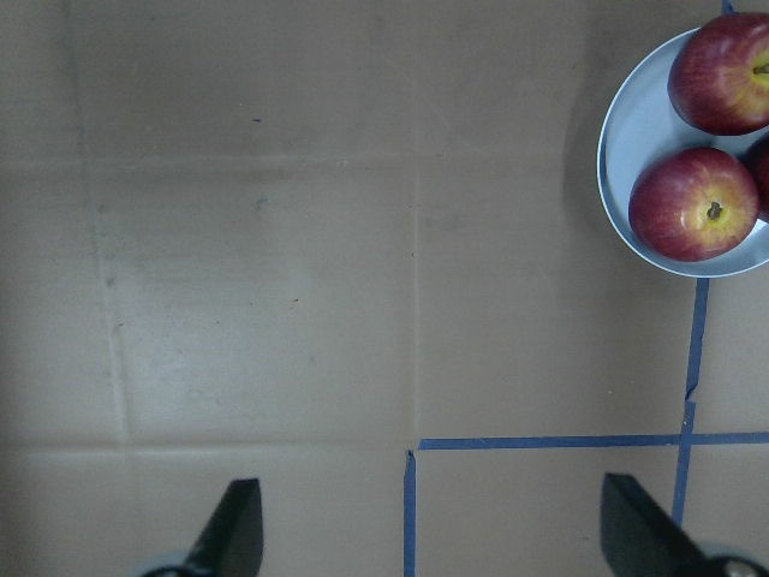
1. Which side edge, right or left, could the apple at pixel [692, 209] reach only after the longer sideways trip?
left
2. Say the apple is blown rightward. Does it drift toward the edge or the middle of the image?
the edge
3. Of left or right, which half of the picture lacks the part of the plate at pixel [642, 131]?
left
